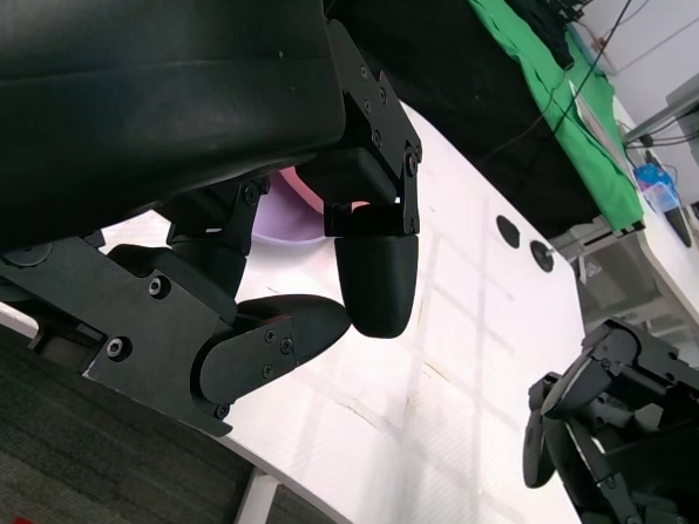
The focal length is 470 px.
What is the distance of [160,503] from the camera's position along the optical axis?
876mm

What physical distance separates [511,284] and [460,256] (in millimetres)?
114

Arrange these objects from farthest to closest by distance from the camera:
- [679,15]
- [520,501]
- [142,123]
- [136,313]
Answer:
[679,15] → [520,501] → [136,313] → [142,123]

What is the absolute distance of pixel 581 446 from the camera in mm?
209

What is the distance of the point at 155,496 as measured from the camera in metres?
0.877

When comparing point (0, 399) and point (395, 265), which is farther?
point (0, 399)

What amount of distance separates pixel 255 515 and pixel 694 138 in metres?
1.742

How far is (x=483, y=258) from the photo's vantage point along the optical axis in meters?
0.630

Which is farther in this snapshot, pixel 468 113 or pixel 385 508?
pixel 468 113

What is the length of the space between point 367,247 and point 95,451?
0.910m

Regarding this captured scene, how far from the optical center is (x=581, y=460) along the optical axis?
0.208 m

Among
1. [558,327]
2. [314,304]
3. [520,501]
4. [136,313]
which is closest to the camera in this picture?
[136,313]

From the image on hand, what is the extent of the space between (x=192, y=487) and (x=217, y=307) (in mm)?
976

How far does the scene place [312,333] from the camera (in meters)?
0.132

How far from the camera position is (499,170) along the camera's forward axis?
3.646 ft

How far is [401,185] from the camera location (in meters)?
0.144

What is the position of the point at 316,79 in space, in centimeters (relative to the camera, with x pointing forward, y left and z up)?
(8.3, 0.6, 3.3)

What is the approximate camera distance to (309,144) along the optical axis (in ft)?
0.274

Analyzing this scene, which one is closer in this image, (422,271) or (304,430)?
(304,430)

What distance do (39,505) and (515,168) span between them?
3.757 feet

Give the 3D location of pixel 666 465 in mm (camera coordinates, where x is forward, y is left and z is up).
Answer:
(216, -149, -96)

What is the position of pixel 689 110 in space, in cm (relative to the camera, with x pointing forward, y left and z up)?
(156.0, -116.1, 51.8)

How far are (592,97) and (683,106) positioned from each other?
0.433 m
